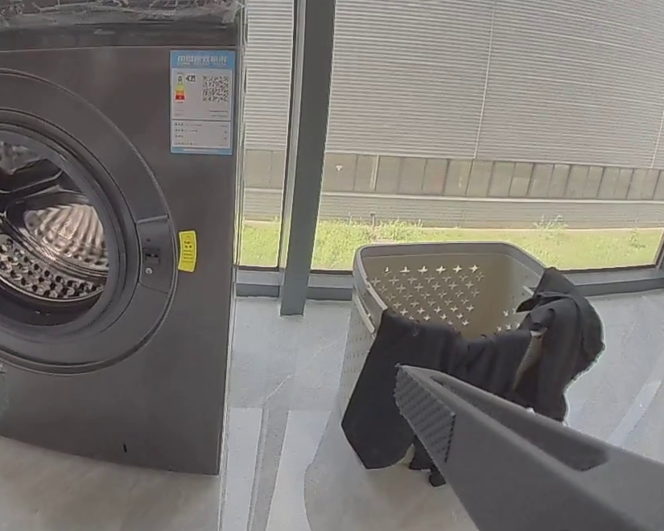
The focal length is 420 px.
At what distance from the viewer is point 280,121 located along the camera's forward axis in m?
1.028

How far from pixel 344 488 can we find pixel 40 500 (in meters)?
0.531

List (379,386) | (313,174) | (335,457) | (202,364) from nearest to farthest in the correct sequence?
(202,364) → (379,386) → (335,457) → (313,174)

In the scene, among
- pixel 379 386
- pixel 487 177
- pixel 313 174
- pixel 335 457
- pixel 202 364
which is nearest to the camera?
pixel 202 364

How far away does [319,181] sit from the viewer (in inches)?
39.51

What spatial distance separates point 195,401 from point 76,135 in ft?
1.375

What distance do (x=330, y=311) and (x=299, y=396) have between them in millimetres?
333

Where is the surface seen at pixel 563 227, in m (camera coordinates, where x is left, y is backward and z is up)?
(-0.776, -1.395, 0.094)

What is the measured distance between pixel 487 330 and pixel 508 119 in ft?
1.943

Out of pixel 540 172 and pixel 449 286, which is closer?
pixel 449 286

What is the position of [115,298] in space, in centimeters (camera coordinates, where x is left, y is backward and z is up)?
(27.4, -50.2, -5.2)

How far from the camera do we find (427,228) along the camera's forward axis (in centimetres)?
129.0

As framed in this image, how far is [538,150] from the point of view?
1236mm

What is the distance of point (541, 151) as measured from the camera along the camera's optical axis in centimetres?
124.0

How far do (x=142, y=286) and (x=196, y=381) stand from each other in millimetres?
173

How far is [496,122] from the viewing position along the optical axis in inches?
45.82

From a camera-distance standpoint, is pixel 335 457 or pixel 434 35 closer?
pixel 335 457

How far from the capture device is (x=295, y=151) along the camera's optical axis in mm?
968

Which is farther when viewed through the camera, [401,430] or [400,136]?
[400,136]

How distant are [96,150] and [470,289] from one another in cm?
80.3

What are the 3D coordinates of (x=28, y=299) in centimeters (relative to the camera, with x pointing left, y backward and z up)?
(46.3, -55.1, -7.7)

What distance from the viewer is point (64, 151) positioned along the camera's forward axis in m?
0.390

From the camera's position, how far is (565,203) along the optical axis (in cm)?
134.9
